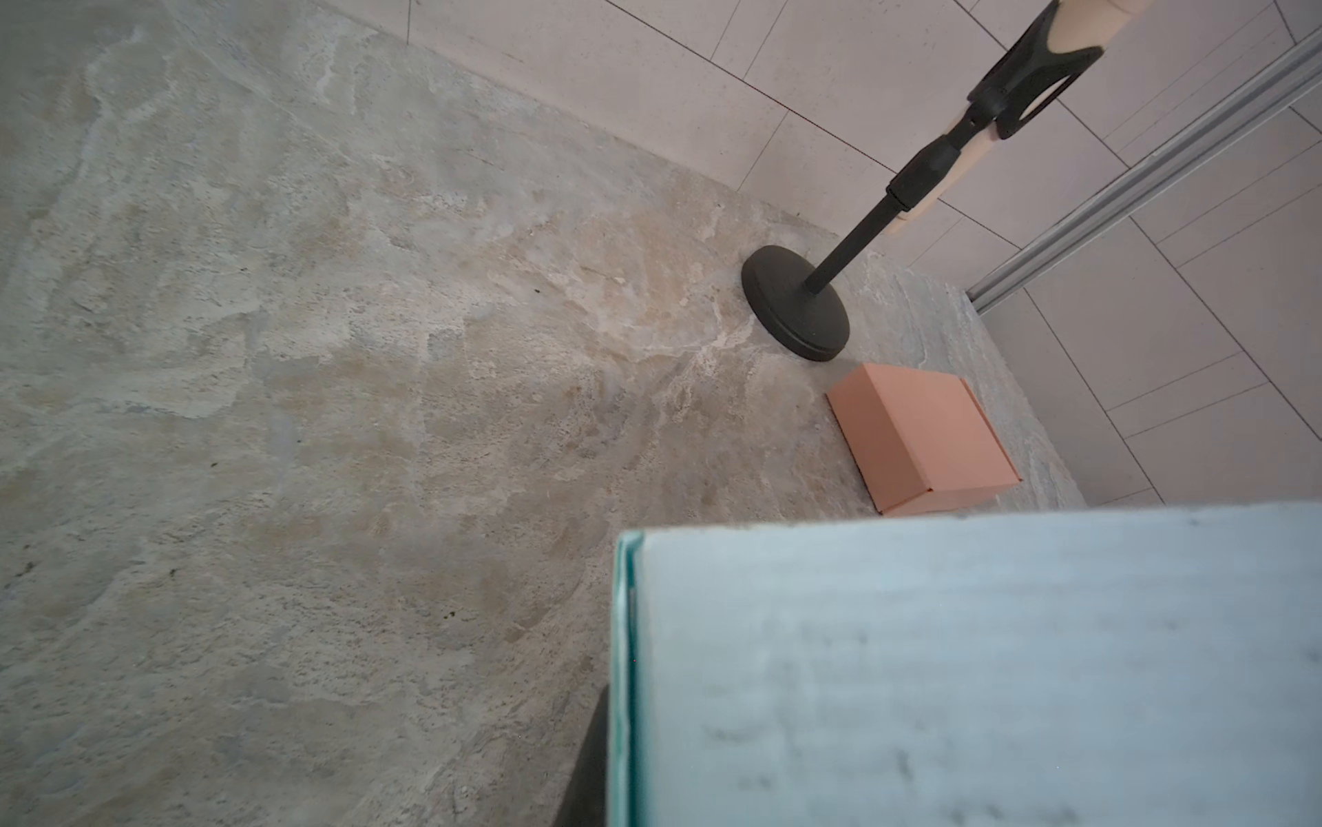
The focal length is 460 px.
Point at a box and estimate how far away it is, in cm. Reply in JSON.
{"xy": [929, 452], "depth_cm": 34.1}
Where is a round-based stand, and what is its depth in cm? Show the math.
Pixel: (805, 320)
Opposite edges: (751, 255), (839, 352)
Size in the image = √((839 − 751)² + (352 − 255)²) = 131 px
Actual size ≈ 11.2 cm
Distance from the camera = focal length × actual size ÷ size in the image = 460 × 11.2 ÷ 131 = 39.3 cm
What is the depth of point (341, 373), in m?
0.212
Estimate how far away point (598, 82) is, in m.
0.412
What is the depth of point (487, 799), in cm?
16.9
